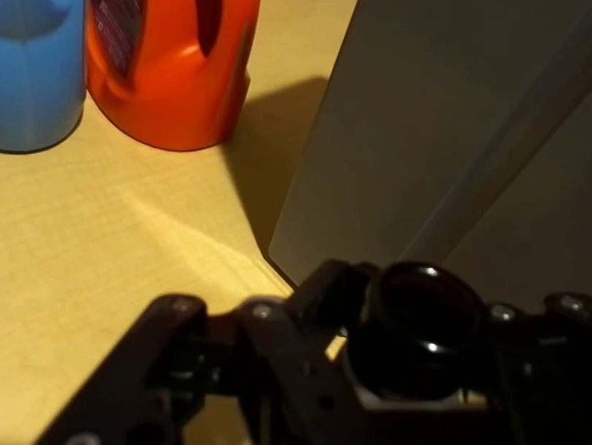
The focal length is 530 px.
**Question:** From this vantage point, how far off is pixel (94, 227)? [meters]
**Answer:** 0.379 meters

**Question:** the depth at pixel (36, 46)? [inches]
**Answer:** 13.0 inches

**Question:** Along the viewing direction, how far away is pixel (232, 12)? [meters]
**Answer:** 0.375 meters

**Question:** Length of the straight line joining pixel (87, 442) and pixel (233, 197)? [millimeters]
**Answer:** 365 millimeters

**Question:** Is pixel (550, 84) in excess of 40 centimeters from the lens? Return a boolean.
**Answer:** false

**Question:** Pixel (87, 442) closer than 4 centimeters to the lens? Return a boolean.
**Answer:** false

